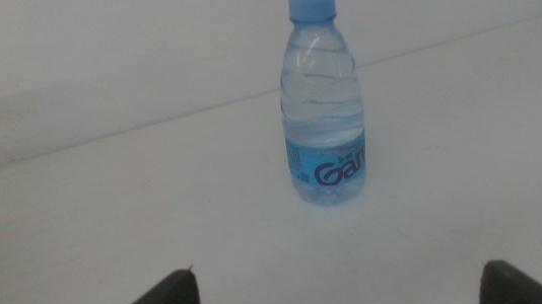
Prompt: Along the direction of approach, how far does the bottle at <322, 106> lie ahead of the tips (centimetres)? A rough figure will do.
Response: 22

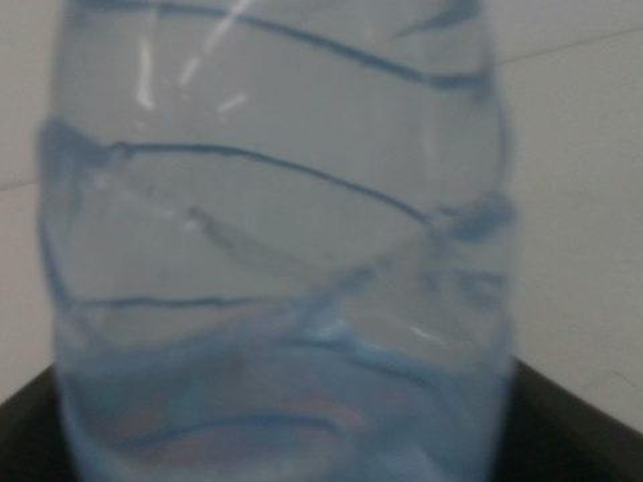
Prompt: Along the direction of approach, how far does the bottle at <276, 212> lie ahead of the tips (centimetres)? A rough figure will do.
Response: 15

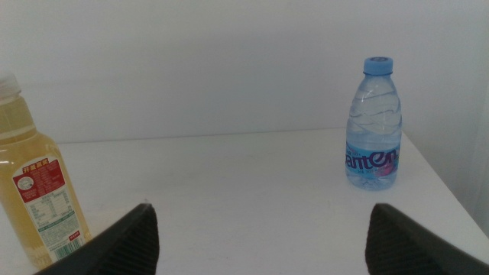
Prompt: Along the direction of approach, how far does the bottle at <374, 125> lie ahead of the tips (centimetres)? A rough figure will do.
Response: 30

